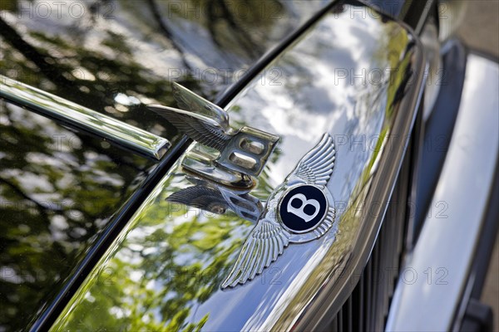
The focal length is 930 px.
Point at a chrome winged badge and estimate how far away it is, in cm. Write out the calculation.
Location: (290, 213)
Opposite edges: (232, 286), (335, 152)
Apparent span = √((335 - 232)² + (286 - 152)²) = 169 px
Actual span ≈ 10.4 cm
Depth = focal length × actual span / apparent span = 930 × 10.4 / 169 = 57.2 cm
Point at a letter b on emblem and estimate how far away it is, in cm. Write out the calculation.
Location: (303, 207)
Opposite edges: (288, 202), (318, 212)
Apparent span = √((318 - 288)² + (212 - 202)²) = 32 px
Actual span ≈ 1.9 cm
Depth = focal length × actual span / apparent span = 930 × 1.9 / 32 = 55.2 cm
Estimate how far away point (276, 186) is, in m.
0.58
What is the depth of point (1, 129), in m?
0.58
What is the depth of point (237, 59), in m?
0.66
